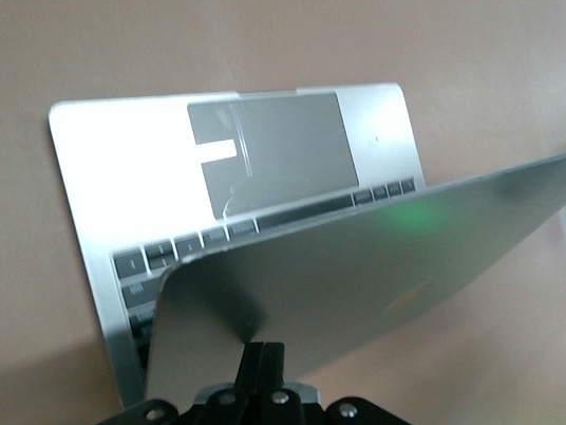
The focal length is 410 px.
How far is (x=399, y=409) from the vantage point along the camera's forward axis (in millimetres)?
353

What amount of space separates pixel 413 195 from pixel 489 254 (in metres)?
0.22

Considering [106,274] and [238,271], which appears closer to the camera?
[238,271]

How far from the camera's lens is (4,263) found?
8.60 inches

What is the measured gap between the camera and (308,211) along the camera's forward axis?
0.32m

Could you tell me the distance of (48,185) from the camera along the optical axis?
234 mm

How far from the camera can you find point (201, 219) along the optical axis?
0.905ft

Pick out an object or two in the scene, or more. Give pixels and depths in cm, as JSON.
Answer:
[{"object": "silver lid", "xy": [372, 260], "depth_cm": 18.8}, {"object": "trackpad", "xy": [271, 148], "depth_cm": 31.0}]

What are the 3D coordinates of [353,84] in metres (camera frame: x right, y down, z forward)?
(0.063, -0.115, 0.366)

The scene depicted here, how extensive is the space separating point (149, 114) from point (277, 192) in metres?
0.10

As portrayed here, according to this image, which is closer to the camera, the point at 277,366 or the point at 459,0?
the point at 277,366

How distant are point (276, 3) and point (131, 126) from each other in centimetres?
16.4

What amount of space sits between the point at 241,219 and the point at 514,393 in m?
0.38

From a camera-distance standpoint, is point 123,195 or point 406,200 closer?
point 406,200

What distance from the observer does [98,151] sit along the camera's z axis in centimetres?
24.7

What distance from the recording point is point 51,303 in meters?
0.23

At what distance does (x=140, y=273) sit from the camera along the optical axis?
25.2 centimetres

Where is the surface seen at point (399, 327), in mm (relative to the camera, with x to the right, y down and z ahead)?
(104, 102, 362)
